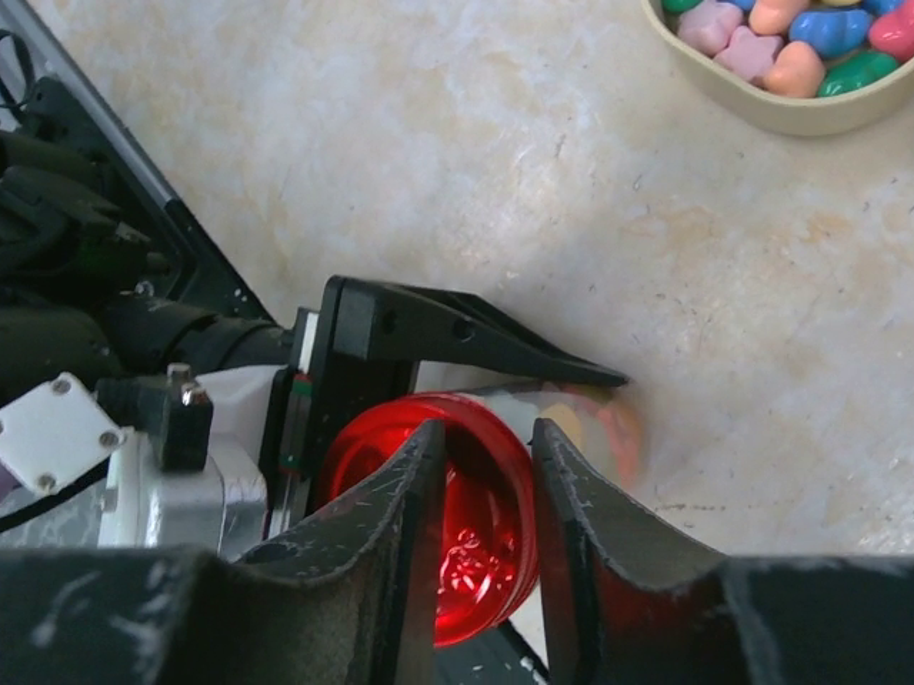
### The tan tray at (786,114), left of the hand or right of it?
right

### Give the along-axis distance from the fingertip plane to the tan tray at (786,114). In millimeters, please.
about 106 mm

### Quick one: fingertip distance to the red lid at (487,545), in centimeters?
about 2.7 cm

